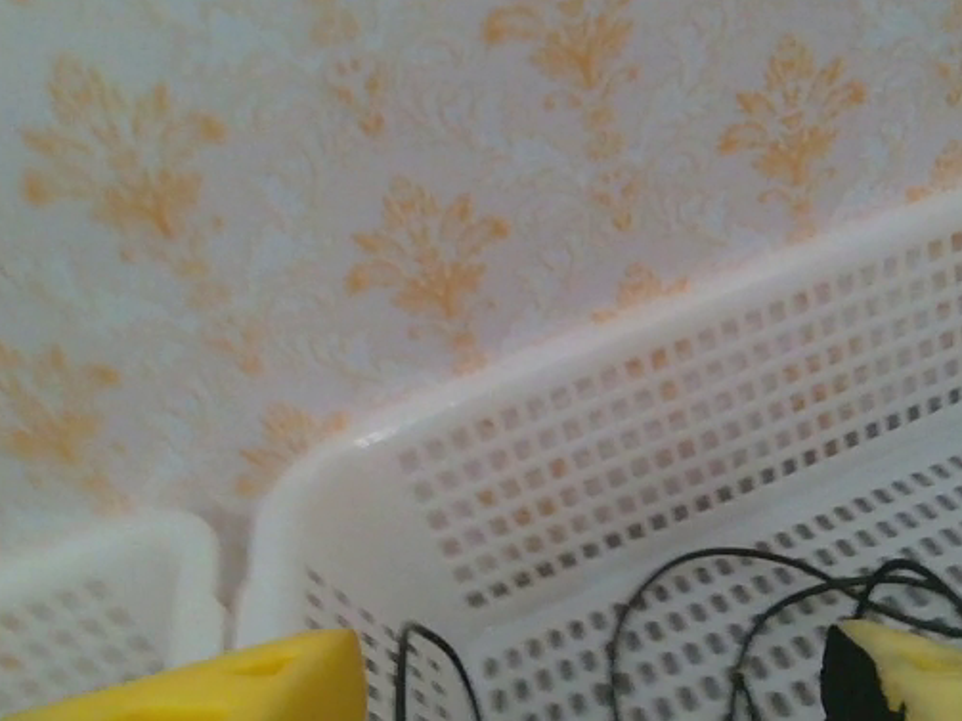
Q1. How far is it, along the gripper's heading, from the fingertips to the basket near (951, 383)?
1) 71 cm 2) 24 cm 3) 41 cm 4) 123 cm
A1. 2)

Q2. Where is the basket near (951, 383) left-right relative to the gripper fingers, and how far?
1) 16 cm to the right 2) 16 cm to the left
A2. 1)

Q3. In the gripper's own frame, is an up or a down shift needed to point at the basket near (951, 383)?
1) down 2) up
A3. 1)

